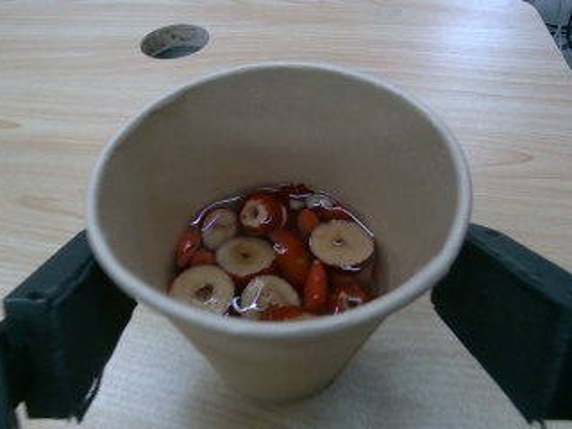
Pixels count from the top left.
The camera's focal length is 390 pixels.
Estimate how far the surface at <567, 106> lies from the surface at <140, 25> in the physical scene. 28.3 cm
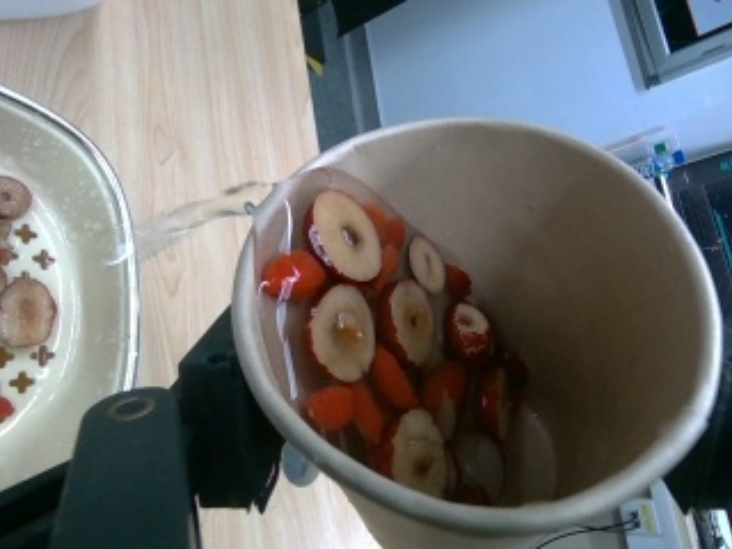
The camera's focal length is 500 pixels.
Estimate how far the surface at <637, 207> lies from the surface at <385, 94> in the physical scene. 178.2 cm
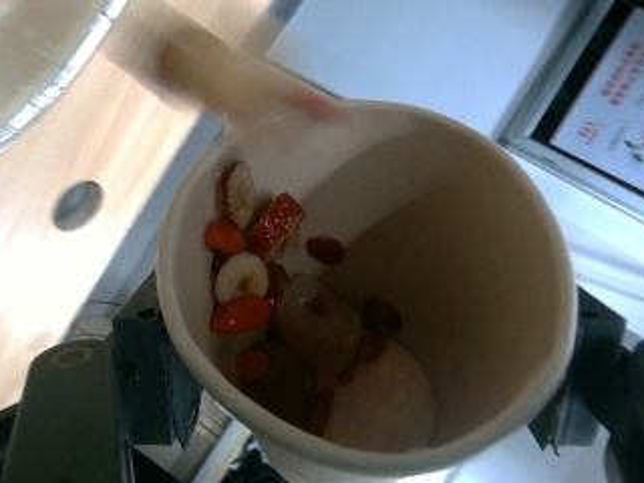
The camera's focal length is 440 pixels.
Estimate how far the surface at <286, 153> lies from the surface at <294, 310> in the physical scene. 3.9 cm
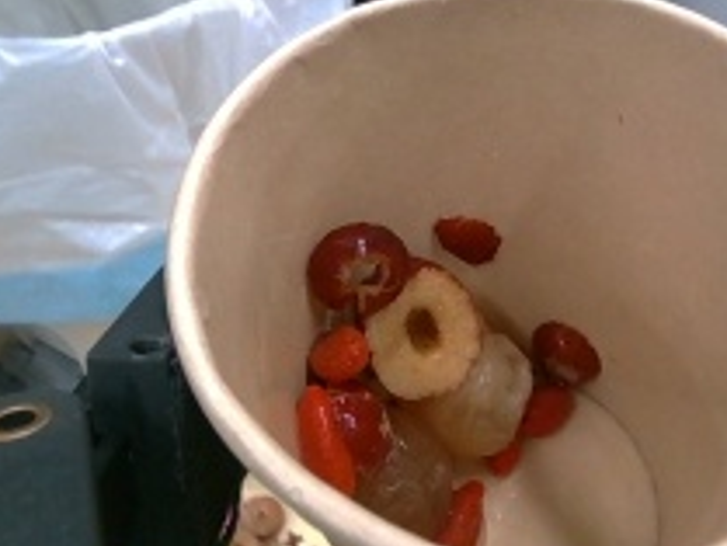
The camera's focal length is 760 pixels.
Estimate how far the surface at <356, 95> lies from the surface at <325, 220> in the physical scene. 2.1 cm
